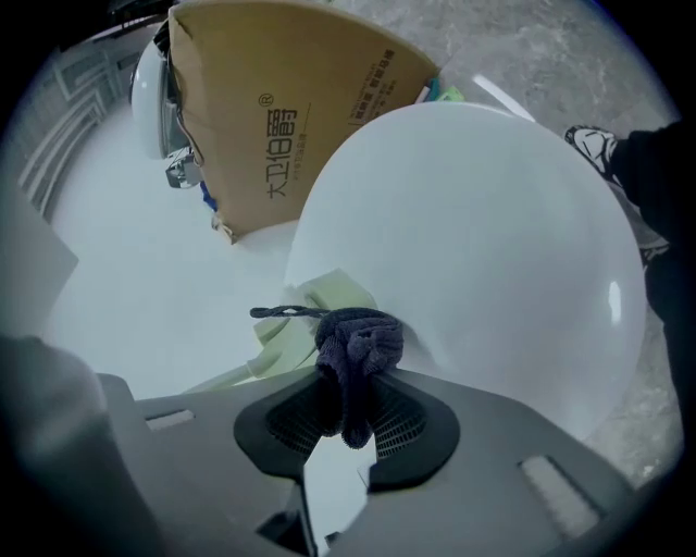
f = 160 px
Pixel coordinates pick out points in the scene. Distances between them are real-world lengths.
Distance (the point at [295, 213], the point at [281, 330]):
73.0 centimeters
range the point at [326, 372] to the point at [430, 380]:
5.9 centimeters
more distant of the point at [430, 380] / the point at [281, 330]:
The point at [281, 330]
